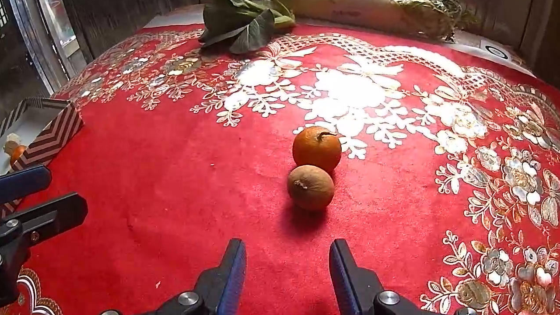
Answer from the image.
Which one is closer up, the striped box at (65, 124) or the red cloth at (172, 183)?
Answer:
red cloth
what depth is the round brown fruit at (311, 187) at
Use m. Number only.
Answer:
0.150
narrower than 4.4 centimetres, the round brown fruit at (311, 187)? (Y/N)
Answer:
Y
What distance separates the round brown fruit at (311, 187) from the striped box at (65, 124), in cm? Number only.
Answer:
28.6
